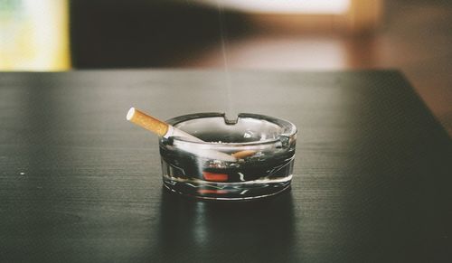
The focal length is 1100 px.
Prompt: what is distance of the glass ashtray to the camera
Response: 25.5 in.

Prompt: Let me know the depth of the ashtray rim.
Response: 28.8 in.

Prompt: Report the depth value at the orange cigarette filter at (147, 122).
Response: 26.1 in.

Prompt: point (415, 223) vs point (424, 165), which is further away
Response: Point (424, 165).

Prompt: Need depth of point (74, 126) from the camera.
Response: 33.6 in.

Prompt: From the camera, how far is the cigarette at (174, 132)?
Response: 26.8 in.

